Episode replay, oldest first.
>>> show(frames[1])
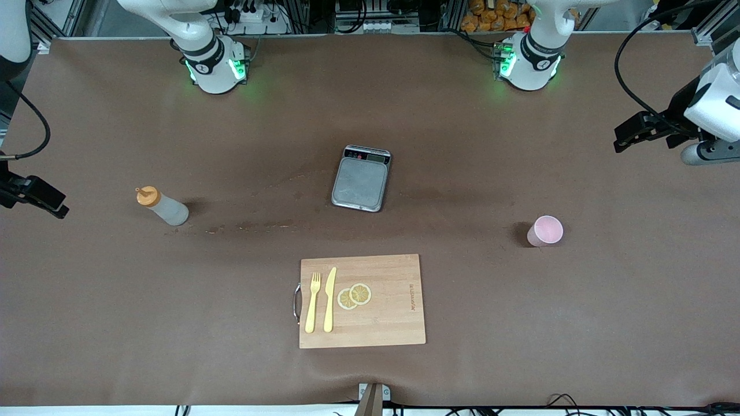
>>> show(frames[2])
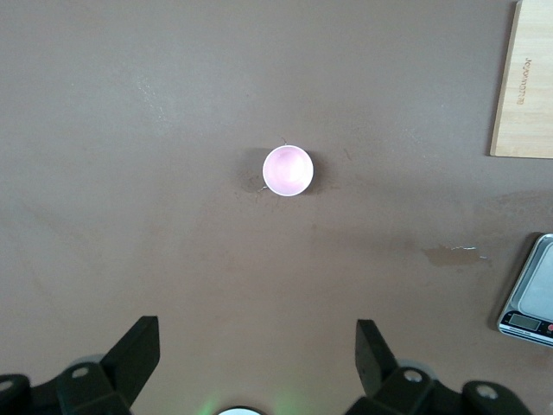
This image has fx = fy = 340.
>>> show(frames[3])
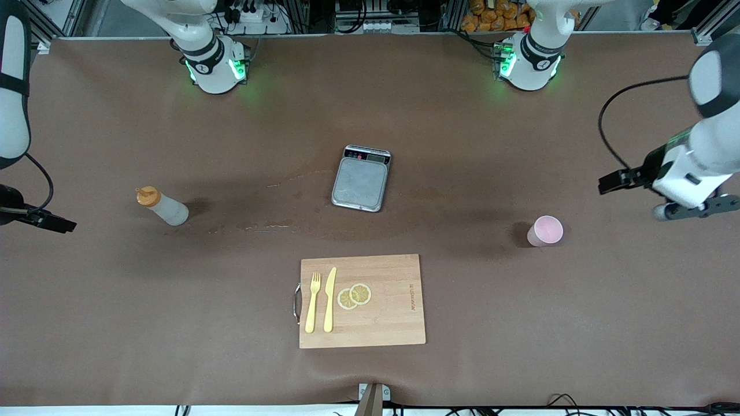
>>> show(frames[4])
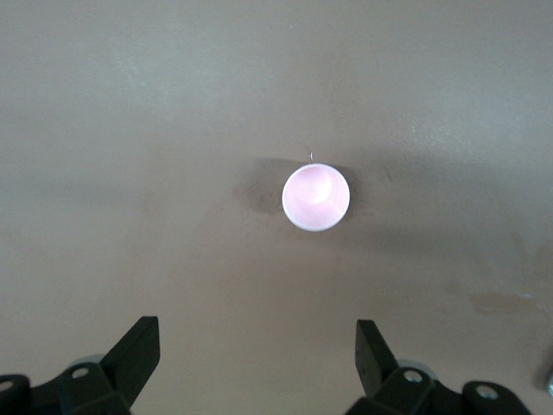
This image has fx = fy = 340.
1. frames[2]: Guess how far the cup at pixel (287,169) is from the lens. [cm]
55.7
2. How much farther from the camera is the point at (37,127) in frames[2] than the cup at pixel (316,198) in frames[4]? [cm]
15.7
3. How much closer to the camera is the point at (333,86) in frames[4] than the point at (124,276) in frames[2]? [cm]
21.5
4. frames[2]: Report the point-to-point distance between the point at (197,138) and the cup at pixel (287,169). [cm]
16.9
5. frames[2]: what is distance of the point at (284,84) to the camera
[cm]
56.1
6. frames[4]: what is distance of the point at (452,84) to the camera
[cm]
42.3
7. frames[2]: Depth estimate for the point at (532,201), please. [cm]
58.9
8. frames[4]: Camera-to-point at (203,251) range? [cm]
49.4
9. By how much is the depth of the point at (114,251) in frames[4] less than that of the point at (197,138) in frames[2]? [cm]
8.7
